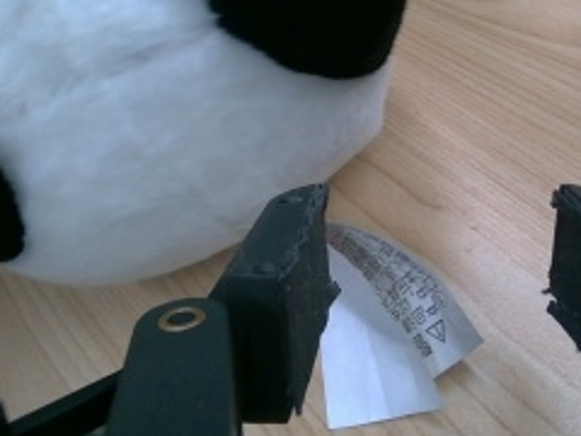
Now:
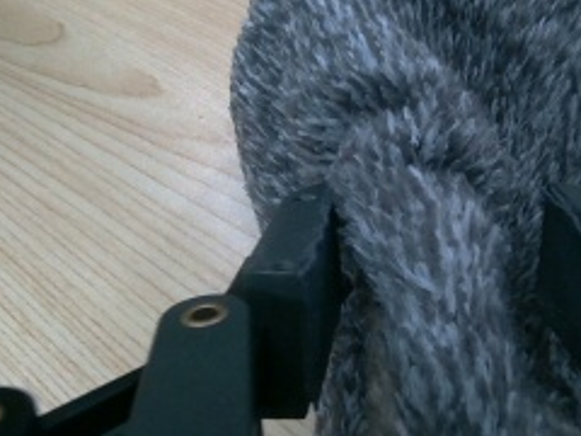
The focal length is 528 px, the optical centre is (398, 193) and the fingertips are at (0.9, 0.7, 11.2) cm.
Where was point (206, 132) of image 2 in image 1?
out of view
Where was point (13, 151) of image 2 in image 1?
[486, 79]
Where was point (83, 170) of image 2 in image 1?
[557, 100]
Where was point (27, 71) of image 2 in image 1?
[478, 19]
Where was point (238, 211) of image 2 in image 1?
out of view
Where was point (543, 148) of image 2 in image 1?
out of view
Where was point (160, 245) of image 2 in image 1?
out of view
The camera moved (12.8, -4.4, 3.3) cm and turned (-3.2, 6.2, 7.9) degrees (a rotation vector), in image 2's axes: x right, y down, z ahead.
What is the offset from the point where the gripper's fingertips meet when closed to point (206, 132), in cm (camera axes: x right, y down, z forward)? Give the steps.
Same point in image 1: out of view, so can't triangulate
Depth ≈ 16.2 cm
Right of the camera = (x - centre x) * depth / focal length = (206 - 398) * 16.2 / 528 = -5.9 cm
Down from the camera = (y - centre y) * depth / focal length = (132 - 193) * 16.2 / 528 = -1.9 cm
From the fingertips = (right, down, depth) - fingertips = (-5.9, -1.9, 16.2) - (0.9, 0.7, 11.2) = (-6.8, -2.6, 5.0) cm
Between the fingers? no
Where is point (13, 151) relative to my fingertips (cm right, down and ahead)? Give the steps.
Same point in image 1: (486, 79)
Lens distortion: small
Corrected for the turn = (486, 79) rotated by (3.2, -6.2, -7.9) degrees = (411, 42)
Shift in x = 411 - 13 = 398 px
Pixels from centre = 411 - 398 = 13 px
Depth = (focal length * move right - pixels from centre * move ahead) / shift = (528 * 12.8 - 13 * 3.3) / 398 = (6758.4 - 42.9) / 398 = 6715.5 / 398 = 16.9 cm
Right of the camera ≈ -12.5 cm
Down from the camera ≈ -1.4 cm
From the fingertips = (right, down, depth) - fingertips = (-12.5, -1.4, 16.9) - (0.9, 0.7, 11.2) = (-13.4, -2.1, 5.7) cm
Between the fingers? no
